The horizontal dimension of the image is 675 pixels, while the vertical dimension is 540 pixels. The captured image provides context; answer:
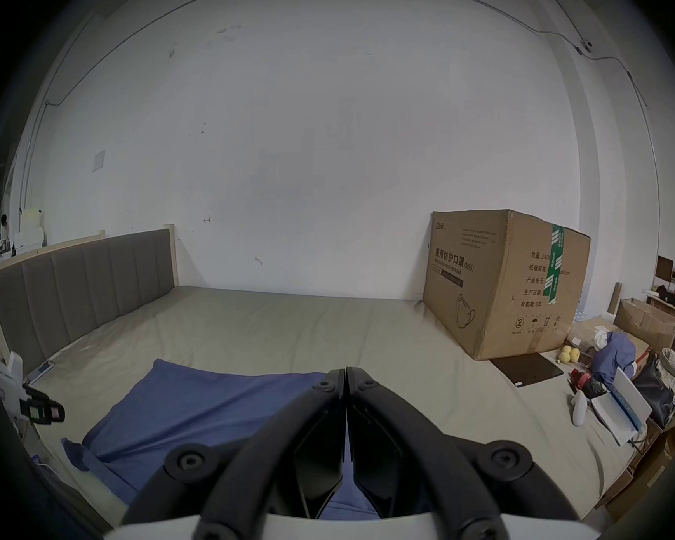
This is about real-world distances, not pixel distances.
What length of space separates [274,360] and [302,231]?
695mm

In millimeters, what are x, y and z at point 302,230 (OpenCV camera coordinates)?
(-179, -199, 1103)

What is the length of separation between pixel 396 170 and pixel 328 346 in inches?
35.10

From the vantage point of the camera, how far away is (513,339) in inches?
22.29

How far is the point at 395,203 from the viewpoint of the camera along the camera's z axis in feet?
3.493

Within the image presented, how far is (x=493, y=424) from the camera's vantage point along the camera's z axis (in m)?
0.329

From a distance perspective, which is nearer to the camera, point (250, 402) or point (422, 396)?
point (250, 402)

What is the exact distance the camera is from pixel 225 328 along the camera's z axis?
72.5cm

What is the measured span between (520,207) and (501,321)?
966 millimetres

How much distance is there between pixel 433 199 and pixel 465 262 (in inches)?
18.49

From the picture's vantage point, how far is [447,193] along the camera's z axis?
104.2 centimetres

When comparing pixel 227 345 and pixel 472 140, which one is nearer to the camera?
pixel 227 345

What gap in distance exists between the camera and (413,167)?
1018 mm

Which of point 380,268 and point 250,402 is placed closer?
point 250,402

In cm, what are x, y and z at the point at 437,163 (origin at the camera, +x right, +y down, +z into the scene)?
(52.0, -56.9, 100.7)

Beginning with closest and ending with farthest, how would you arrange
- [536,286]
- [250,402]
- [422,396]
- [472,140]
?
1. [250,402]
2. [422,396]
3. [536,286]
4. [472,140]

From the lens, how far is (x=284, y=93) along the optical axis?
0.932 metres

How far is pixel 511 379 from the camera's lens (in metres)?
0.468

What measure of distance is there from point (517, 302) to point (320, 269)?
90.1 cm

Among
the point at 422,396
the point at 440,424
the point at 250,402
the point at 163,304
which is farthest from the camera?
the point at 163,304

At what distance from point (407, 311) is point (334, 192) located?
678 millimetres

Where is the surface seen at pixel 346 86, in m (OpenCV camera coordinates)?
(0.031, -0.987, 0.921)

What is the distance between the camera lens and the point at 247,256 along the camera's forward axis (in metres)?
1.138
